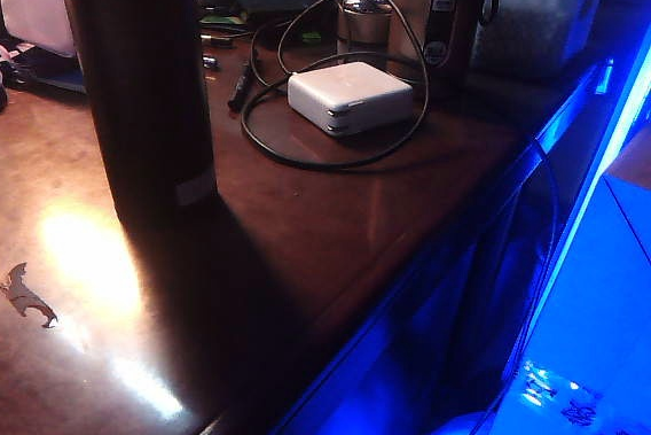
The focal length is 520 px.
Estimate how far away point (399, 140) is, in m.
0.411
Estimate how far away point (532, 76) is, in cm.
51.8
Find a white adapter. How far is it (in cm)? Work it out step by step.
Pixel: (348, 99)
Opposite edges: (294, 110), (409, 85)
Span in the image = √((409 − 294)² + (110 − 85)²) = 118 px
Actual span ≈ 9.6 cm
Distance = focal length × actual span / span in the image = 520 × 9.6 / 118 = 42.3 cm
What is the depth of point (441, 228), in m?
0.331
